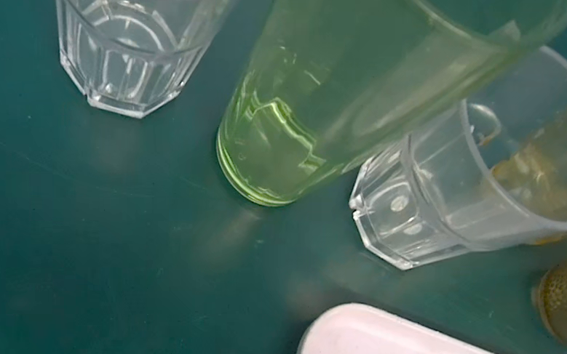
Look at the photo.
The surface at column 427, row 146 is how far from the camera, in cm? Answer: 22.5 cm
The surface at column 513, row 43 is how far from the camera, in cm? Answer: 15.9 cm
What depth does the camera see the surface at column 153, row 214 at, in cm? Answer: 23.4 cm
